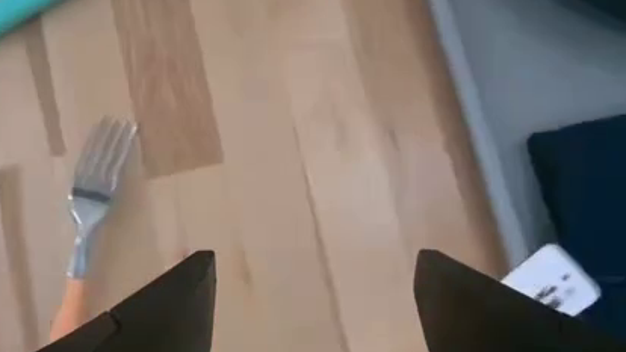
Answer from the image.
Depth reading at pixel (195, 301)?
Answer: From the lens, pixel (195, 301) is about 0.084 metres away.
depth of pixel (283, 104)
Answer: Seen from the camera, pixel (283, 104) lies at a depth of 0.284 metres.
How far into the scene is pixel (189, 287), counting from the camera?
Answer: Measured from the camera, pixel (189, 287) is 0.083 metres away.
What's the camera's distance to pixel (342, 162)?
Answer: The camera is separated from pixel (342, 162) by 0.282 metres.
